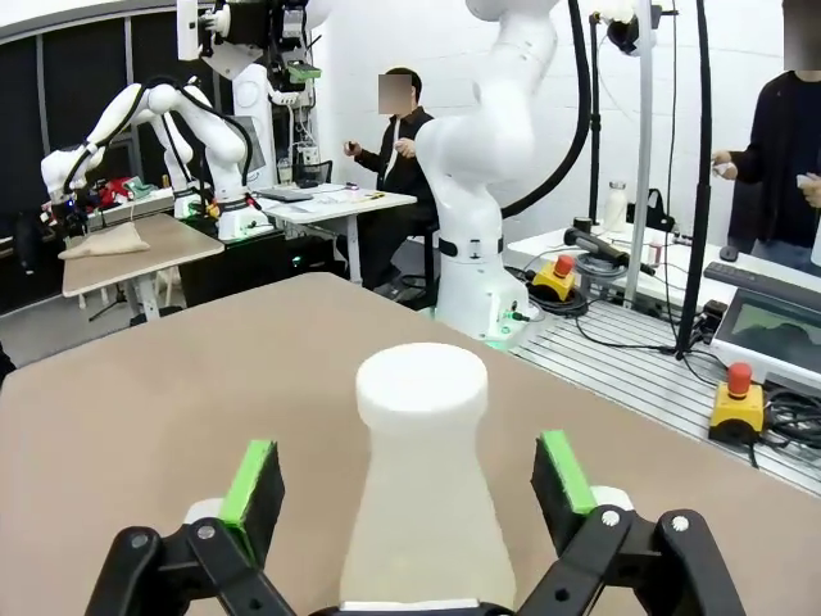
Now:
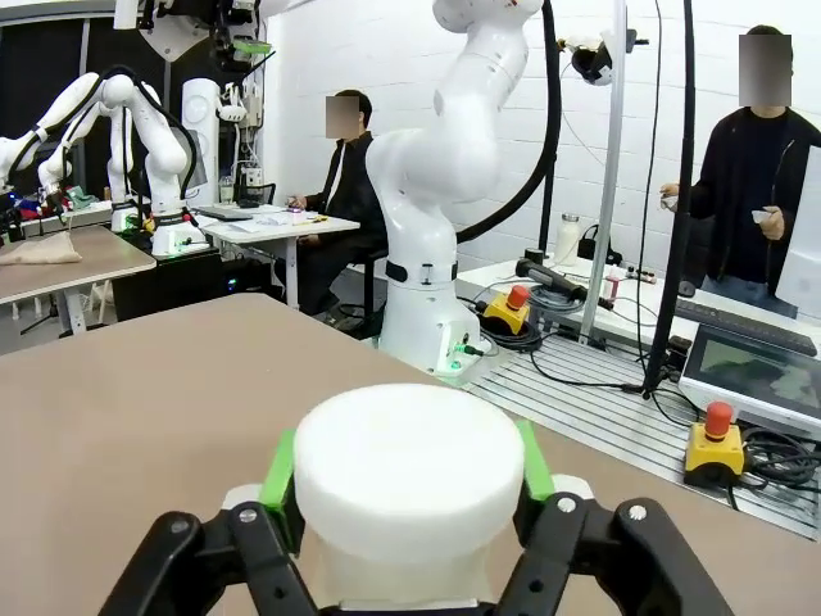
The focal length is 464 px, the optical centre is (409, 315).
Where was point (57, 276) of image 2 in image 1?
[126, 265]
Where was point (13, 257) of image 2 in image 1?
[82, 250]
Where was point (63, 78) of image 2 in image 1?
[110, 74]
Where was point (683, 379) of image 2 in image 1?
[714, 341]
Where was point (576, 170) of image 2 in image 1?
[620, 137]
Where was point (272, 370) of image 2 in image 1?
[340, 339]
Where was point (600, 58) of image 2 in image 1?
[633, 30]
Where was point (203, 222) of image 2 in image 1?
[265, 205]
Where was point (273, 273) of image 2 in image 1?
[336, 249]
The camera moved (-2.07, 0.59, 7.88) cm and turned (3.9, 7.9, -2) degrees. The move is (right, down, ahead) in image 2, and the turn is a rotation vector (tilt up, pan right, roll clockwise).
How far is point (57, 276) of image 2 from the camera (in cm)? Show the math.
Same point in image 1: (126, 265)
Lens distortion: too large to triangulate
Depth by eye ≈ 120.8 cm
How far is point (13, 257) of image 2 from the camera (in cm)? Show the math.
Same point in image 1: (82, 250)
Lens distortion: too large to triangulate
Depth by eye ≈ 136.1 cm
